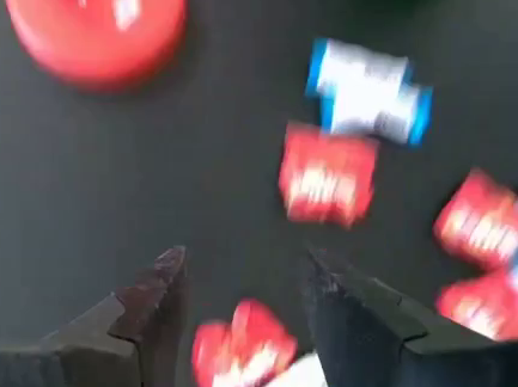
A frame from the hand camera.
Operator: Figure out if the end effector must move up or down in its own image frame to point at the red sweet.
Robot: down
Operator: Along the line the hand is pointing, how far ahead of the fingertips does the red sweet lie? Give it in centimeters.
Robot: 15.1
